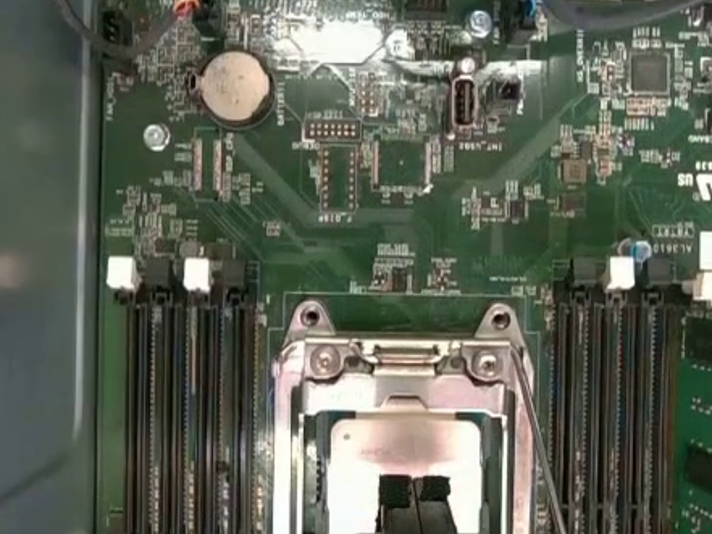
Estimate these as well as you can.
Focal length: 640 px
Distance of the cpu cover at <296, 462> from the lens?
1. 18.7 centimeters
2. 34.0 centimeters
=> 1
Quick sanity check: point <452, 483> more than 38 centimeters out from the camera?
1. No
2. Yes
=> 1
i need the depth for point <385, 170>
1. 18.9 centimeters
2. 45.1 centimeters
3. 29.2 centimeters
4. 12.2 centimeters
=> 1
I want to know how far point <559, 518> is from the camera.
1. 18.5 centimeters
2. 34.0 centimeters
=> 1
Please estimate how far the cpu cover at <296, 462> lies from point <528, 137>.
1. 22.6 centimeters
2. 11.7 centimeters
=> 2
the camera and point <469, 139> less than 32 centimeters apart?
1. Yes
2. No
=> 1
